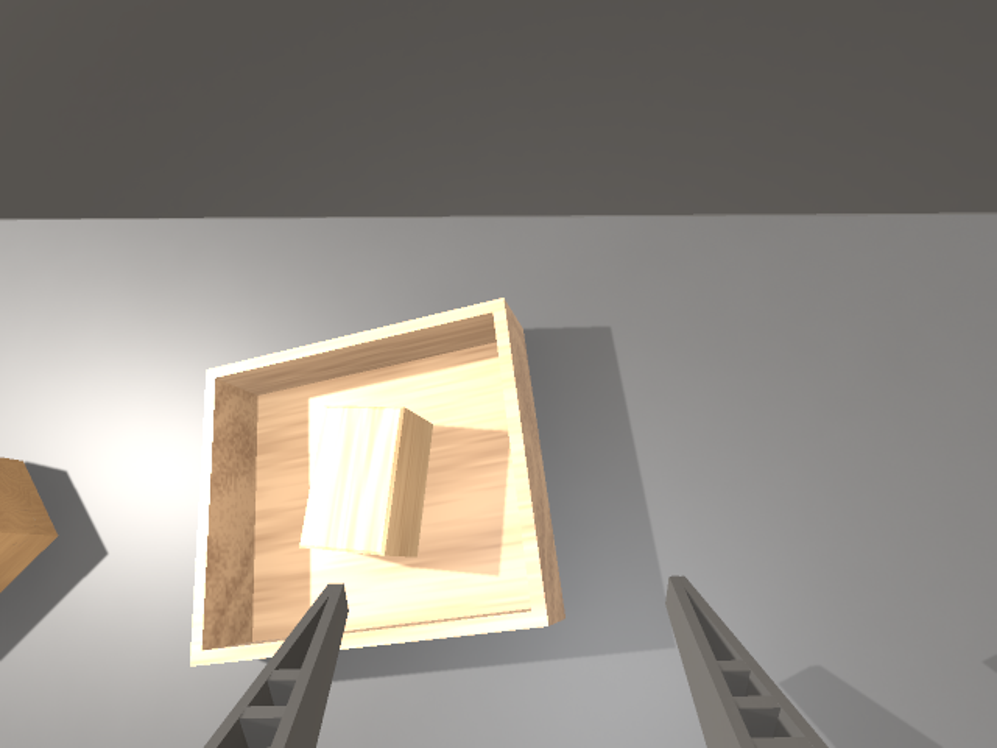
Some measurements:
Along the approach vector, what's the offset from the TCP to the block at [368, 482]?
A. 1.7 inches B. 1.1 inches C. 2.5 inches

C

Give the up/down error between the gripper's forward axis and the point at [542, 703], measured in the wrist camera view.
A. down by 2.9 inches B. up by 2.9 inches

A

how much further forward from fingertips to the tray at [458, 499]
A. 0.7 inches B. 1.5 inches C. 3.0 inches

C

Should the gripper go up or down in the onboard camera view so it's aimed squarely at the point at [639, 719]?
A. down B. up

A

